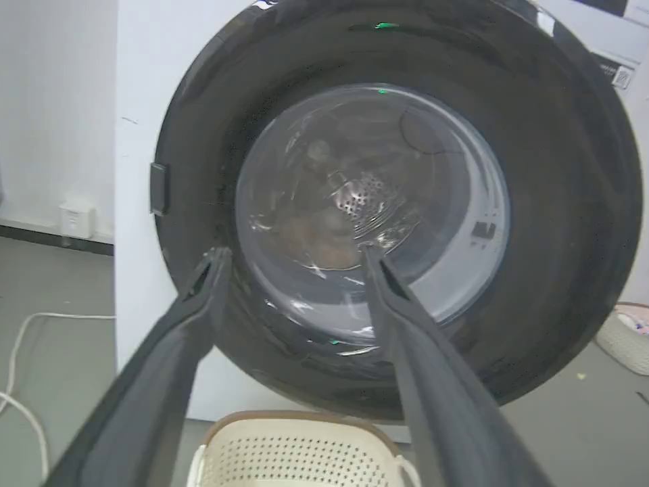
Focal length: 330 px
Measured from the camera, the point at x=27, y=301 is 30.8 inches away.
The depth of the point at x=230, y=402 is 22.7 inches.
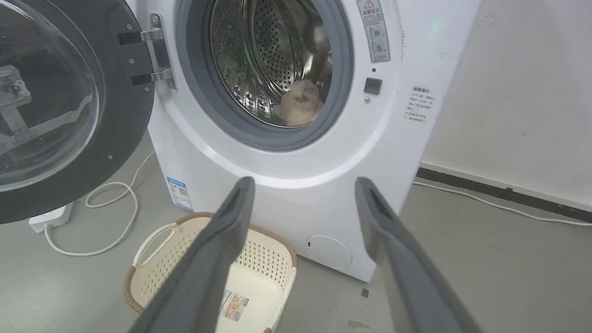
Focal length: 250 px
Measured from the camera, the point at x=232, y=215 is 3.5 inches away.
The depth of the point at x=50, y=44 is 12.5 inches.
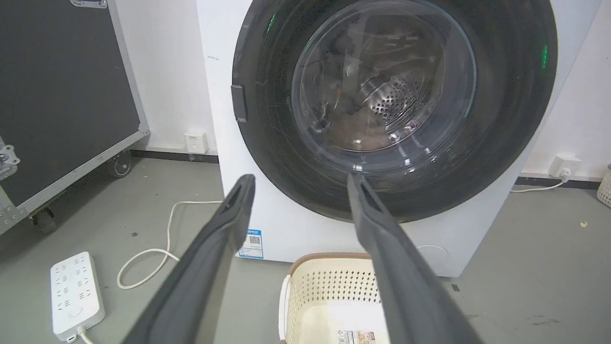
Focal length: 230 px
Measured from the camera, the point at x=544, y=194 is 39.0 inches away.
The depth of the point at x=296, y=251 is 24.0 inches.
